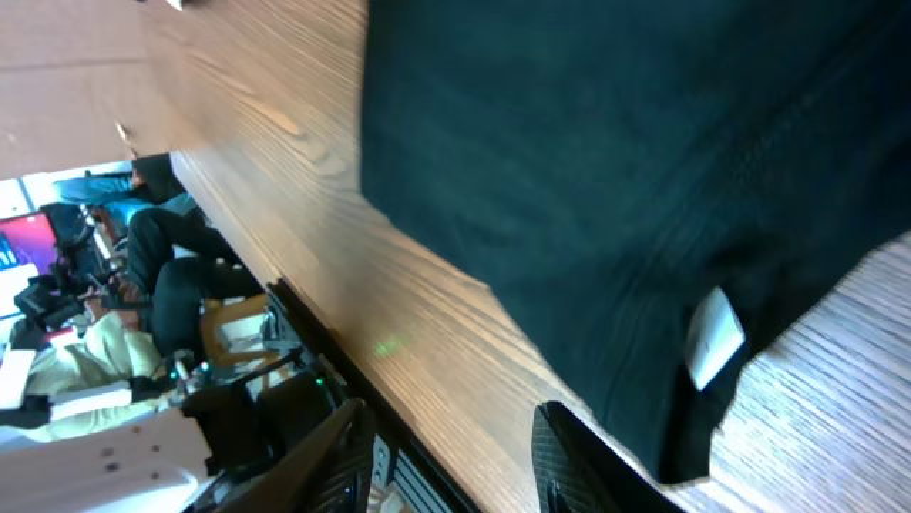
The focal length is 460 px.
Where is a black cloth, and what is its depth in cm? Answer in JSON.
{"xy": [636, 154], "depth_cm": 18.7}
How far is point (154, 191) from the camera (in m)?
2.70
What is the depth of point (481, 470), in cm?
34.2
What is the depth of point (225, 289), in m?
1.64
